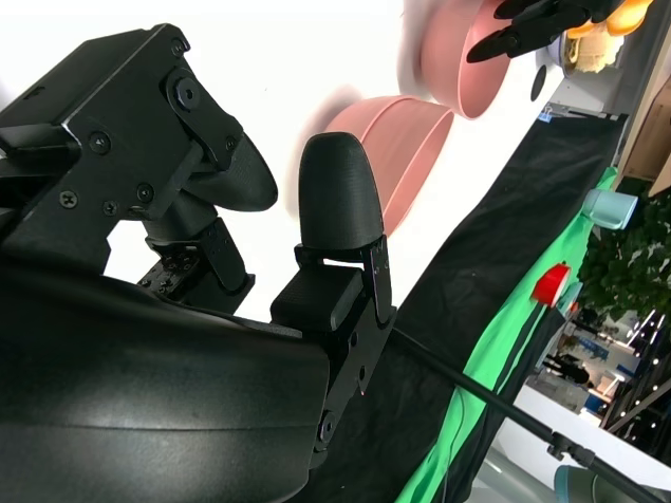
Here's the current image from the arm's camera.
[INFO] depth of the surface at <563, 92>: 64.0 inches
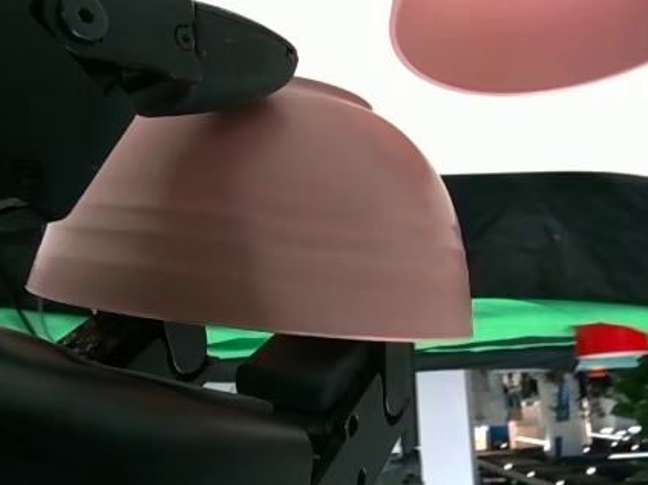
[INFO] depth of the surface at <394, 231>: 5.0 inches
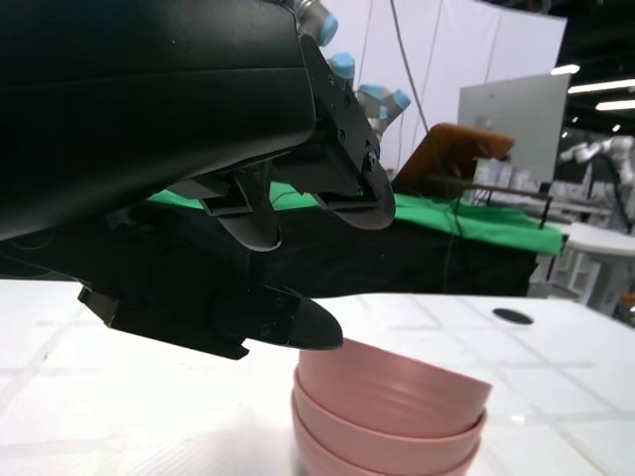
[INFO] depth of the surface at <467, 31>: 74.1 inches
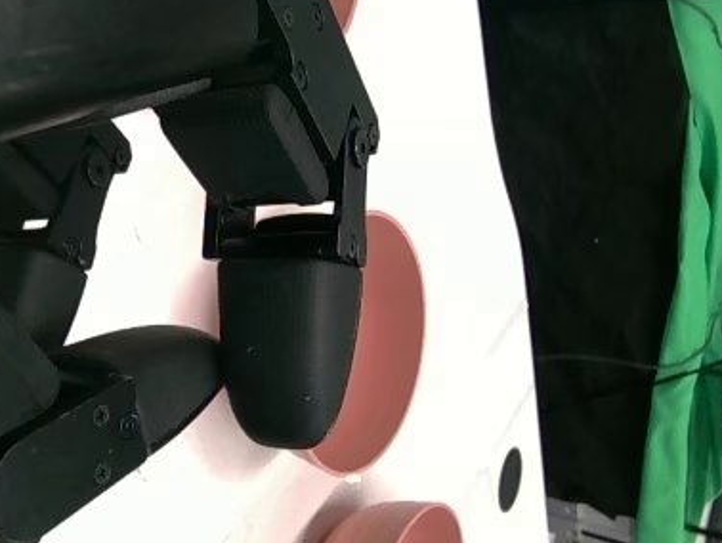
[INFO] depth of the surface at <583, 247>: 37.6 inches
